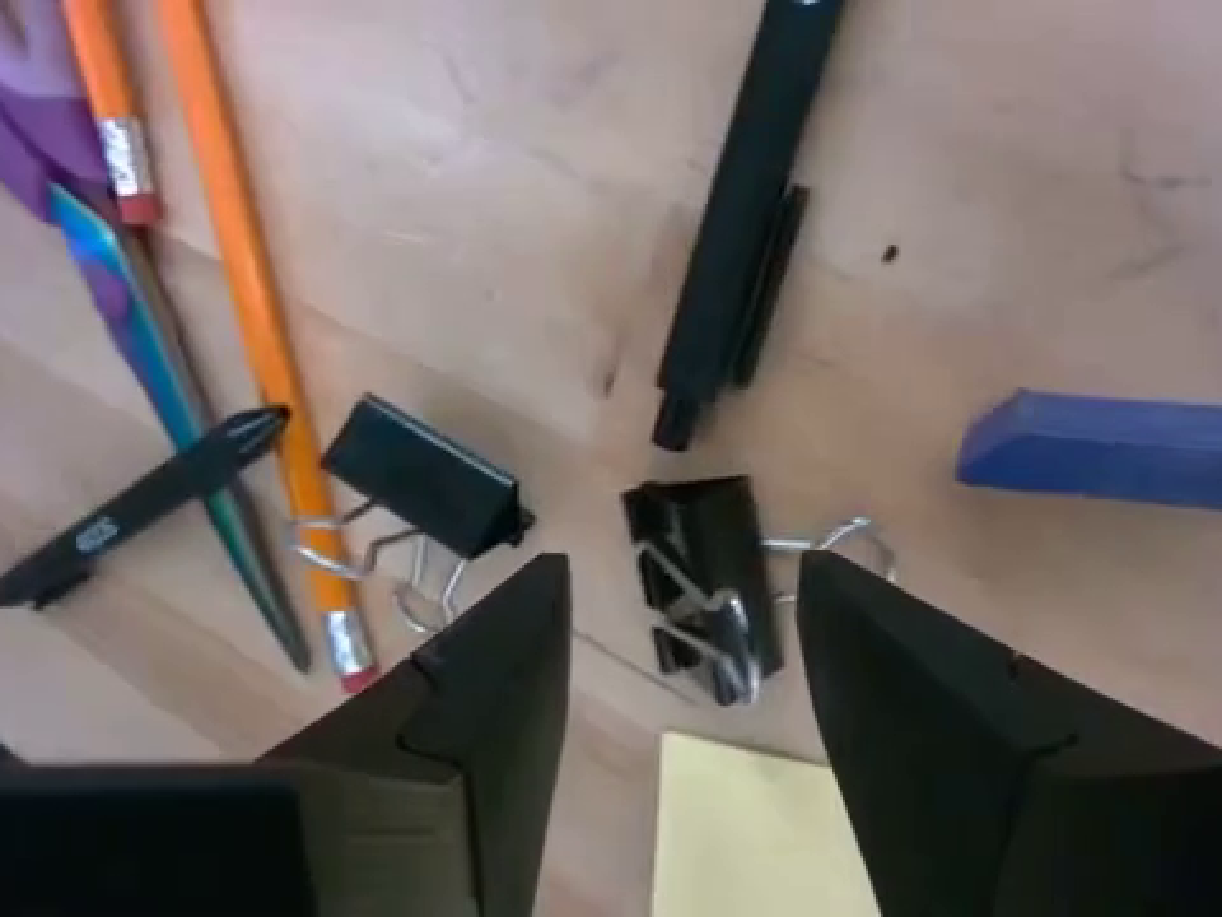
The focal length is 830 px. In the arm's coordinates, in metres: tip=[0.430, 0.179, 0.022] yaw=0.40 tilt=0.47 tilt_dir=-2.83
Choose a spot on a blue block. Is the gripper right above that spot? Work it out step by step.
Blue block: at (1202, 459)
Spot straight below the gripper: (749, 548)
Gap right in the picture ≈ 0.053 m
Gap up in the picture ≈ 0.024 m
Picture right, in the arm's axes = (cos(yaw), sin(yaw)) = (cos(0.40), sin(0.40)) = (0.921, 0.389)
Picture up, in the arm's axes = (-sin(yaw), cos(yaw)) = (-0.389, 0.921)
Move = gap right × picture right + gap up × picture up = 0.053 × (0.921, 0.389) + 0.024 × (-0.389, 0.921) = (0.039, 0.043) m
New position = tip + move = (0.430, 0.179) + (0.039, 0.043) = (0.469, 0.222) m
Length of the move = √(0.039² + 0.043²) = 0.058 m
Lined up (within 0.02 m)? 0.058 ≥ 0.02, so no
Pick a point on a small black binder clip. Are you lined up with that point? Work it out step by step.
Small black binder clip: at (698, 587)
Spot straight below the gripper: (749, 548)
Gap right in the picture ≈ -0.007 m
Gap up in the picture ≈ -0.006 m
Picture right, in the arm's axes = (cos(yaw), sin(yaw)) = (cos(0.40), sin(0.40)) = (0.921, 0.389)
Picture up, in the arm's axes = (-sin(yaw), cos(yaw)) = (-0.389, 0.921)
Move = gap right × picture right + gap up × picture up = -0.007 × (0.921, 0.389) + (-0.006) × (-0.389, 0.921) = (-0.004, -0.008) m
New position = tip + move = (0.430, 0.179) + (-0.004, -0.008) = (0.426, 0.171) m
Length of the move = √((-0.004)² + (-0.008)²) = 0.009 m
Lined up (within 0.02 m)? 0.009 < 0.02, so yes
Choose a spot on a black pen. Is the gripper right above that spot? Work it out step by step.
Black pen: at (742, 207)
Spot straight below the gripper: (749, 548)
Gap right in the picture ≈ -0.004 m
Gap up in the picture ≈ 0.049 m
Picture right, in the arm's axes = (cos(yaw), sin(yaw)) = (cos(0.40), sin(0.40)) = (0.921, 0.389)
Picture up, in the arm's axes = (-sin(yaw), cos(yaw)) = (-0.389, 0.921)
Move = gap right × picture right + gap up × picture up = -0.004 × (0.921, 0.389) + 0.049 × (-0.389, 0.921) = (-0.023, 0.044) m
New position = tip + move = (0.430, 0.179) + (-0.023, 0.044) = (0.407, 0.223) m
Length of the move = √((-0.023)² + 0.044²) = 0.050 m
Lined up (within 0.02 m)? 0.050 ≥ 0.02, so no
